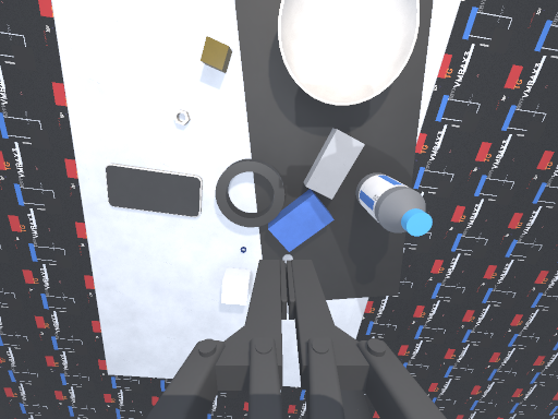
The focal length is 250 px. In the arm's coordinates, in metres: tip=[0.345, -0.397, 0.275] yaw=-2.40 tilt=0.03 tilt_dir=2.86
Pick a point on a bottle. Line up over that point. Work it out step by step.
Bottle: pixel (393, 204)
Where the gripper would land: (276, 159)
Offset right in the image ≈ 0.146 m
Offset up in the image ≈ -0.037 m
Image right, in the arm's axes = (cos(yaw), sin(yaw)) = (cos(-2.40), sin(-2.40)) = (-0.737, -0.675)
Image up, in the arm's axes = (-sin(yaw), cos(yaw)) = (0.675, -0.737)
Move = offset right × image right + offset up × image up = 0.146 × (-0.737, -0.675) + (-0.037) × (0.675, -0.737) = (-0.133, -0.071) m
New position = tip + move = (0.345, -0.397) + (-0.133, -0.071) = (0.212, -0.468) m
Distance to move = √((-0.133)² + (-0.071)²) = 0.151 m
Lined up before the move (within 0.02 m)? 0.151 ≥ 0.02, so no
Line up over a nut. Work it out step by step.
Nut: pixel (186, 117)
Where the gripper would land: (276, 159)
Offset right in the image ≈ -0.129 m
Offset up in the image ≈ 0.063 m
Image right, in the arm's axes = (cos(yaw), sin(yaw)) = (cos(-2.40), sin(-2.40)) = (-0.737, -0.675)
Image up, in the arm's axes = (-sin(yaw), cos(yaw)) = (0.675, -0.737)
Move = offset right × image right + offset up × image up = -0.129 × (-0.737, -0.675) + 0.063 × (0.675, -0.737) = (0.138, 0.041) m
New position = tip + move = (0.345, -0.397) + (0.138, 0.041) = (0.483, -0.356) m
Distance to move = √(0.138² + 0.041²) = 0.144 m
Lined up before the move (within 0.02 m)? 0.144 ≥ 0.02, so no
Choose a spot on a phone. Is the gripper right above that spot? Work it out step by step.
Phone: pixel (154, 190)
Where the gripper would land: (276, 159)
Offset right in the image ≈ -0.195 m
Offset up in the image ≈ -0.047 m
Image right, in the arm's axes = (cos(yaw), sin(yaw)) = (cos(-2.40), sin(-2.40)) = (-0.737, -0.675)
Image up, in the arm's axes = (-sin(yaw), cos(yaw)) = (0.675, -0.737)
Move = offset right × image right + offset up × image up = -0.195 × (-0.737, -0.675) + (-0.047) × (0.675, -0.737) = (0.112, 0.166) m
New position = tip + move = (0.345, -0.397) + (0.112, 0.166) = (0.457, -0.231) m
Distance to move = √(0.112² + 0.166²) = 0.200 m
Lined up (within 0.02 m)? 0.200 ≥ 0.02, so no
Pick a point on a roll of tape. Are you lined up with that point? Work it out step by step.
Roll of tape: pixel (240, 214)
Where the gripper would land: (276, 159)
Offset right in the image ≈ -0.059 m
Offset up in the image ≈ -0.085 m
Image right, in the arm's axes = (cos(yaw), sin(yaw)) = (cos(-2.40), sin(-2.40)) = (-0.737, -0.675)
Image up, in the arm's axes = (-sin(yaw), cos(yaw)) = (0.675, -0.737)
Move = offset right × image right + offset up × image up = -0.059 × (-0.737, -0.675) + (-0.085) × (0.675, -0.737) = (-0.014, 0.102) m
New position = tip + move = (0.345, -0.397) + (-0.014, 0.102) = (0.331, -0.295) m
Distance to move = √((-0.014)² + 0.102²) = 0.103 m
Lined up (within 0.02 m)? 0.103 ≥ 0.02, so no
